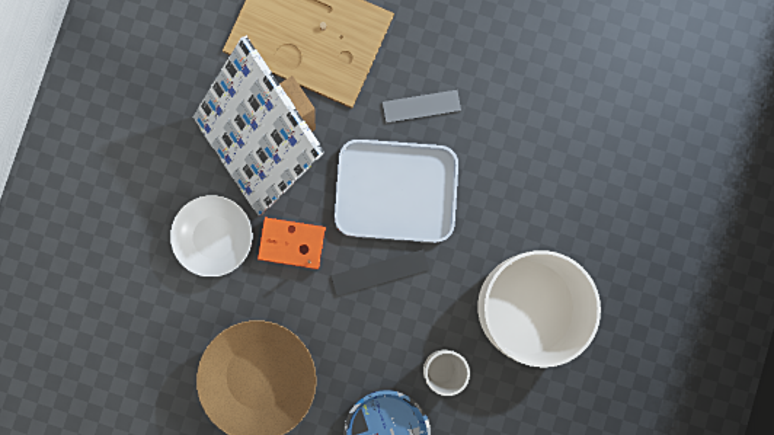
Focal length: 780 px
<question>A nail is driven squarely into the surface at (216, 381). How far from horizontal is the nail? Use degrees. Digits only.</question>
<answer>41</answer>
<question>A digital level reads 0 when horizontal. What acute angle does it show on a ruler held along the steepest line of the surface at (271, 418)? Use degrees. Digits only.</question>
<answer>49</answer>
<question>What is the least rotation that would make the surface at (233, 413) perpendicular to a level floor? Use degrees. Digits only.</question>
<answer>40</answer>
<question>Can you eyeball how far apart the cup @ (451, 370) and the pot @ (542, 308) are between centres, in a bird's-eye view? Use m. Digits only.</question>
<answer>0.148</answer>
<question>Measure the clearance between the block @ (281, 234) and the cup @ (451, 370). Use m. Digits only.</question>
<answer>0.192</answer>
